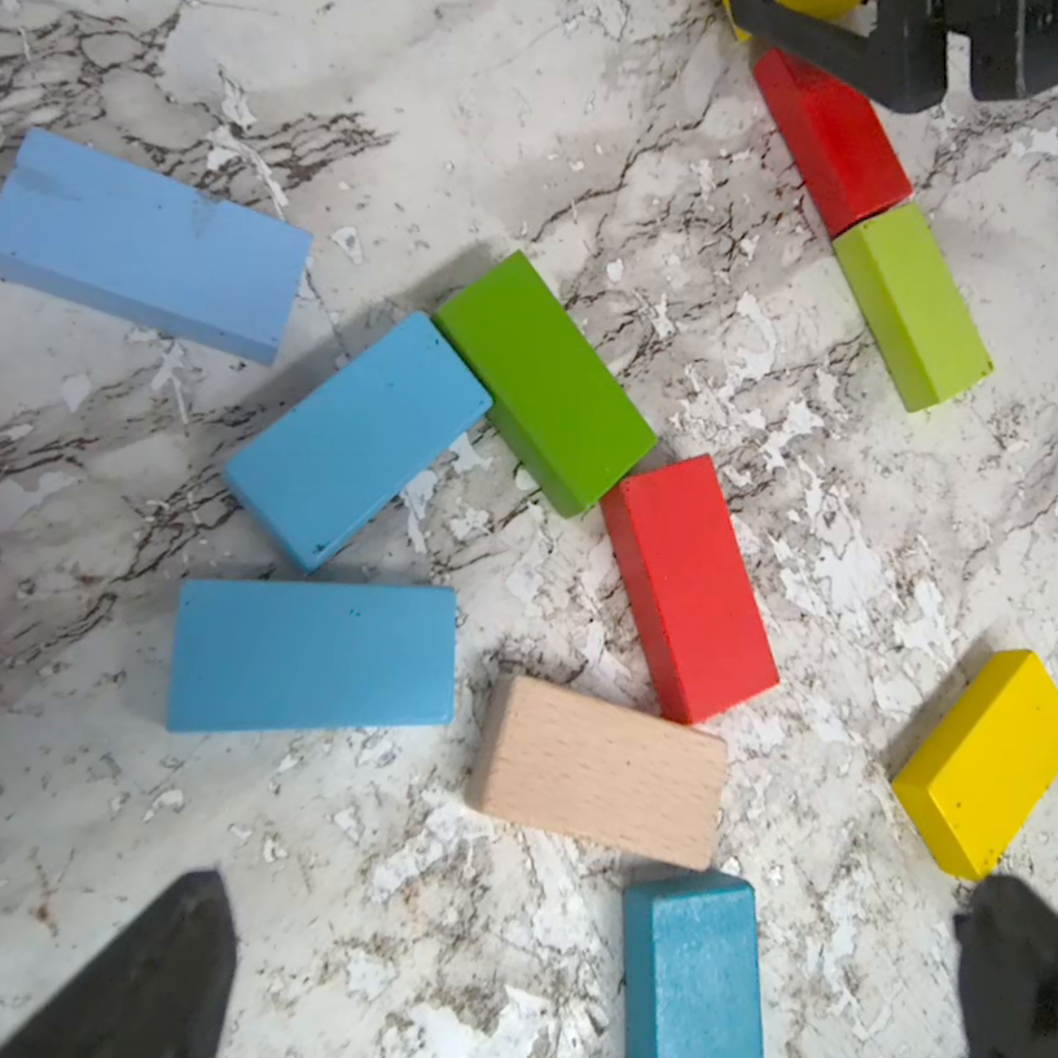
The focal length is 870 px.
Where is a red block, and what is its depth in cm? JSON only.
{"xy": [828, 143], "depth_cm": 28.2}
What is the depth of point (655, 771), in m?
0.210
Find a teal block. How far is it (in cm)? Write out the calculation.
Location: (692, 1023)
Endpoints: (624, 1024), (762, 1019)
Size in the image = sqrt((762 - 624)^2 + (1024 - 1019)^2) = 138 px
Physical size ≈ 3.3 cm
Distance from the camera = focal length * physical size / size in the image = 870 * 3.3 / 138 = 20.8 cm
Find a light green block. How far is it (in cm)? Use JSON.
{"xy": [912, 311], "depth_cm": 27.9}
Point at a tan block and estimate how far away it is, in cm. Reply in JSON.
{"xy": [601, 764], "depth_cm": 20.5}
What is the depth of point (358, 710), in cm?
18.6
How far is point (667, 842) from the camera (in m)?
0.208
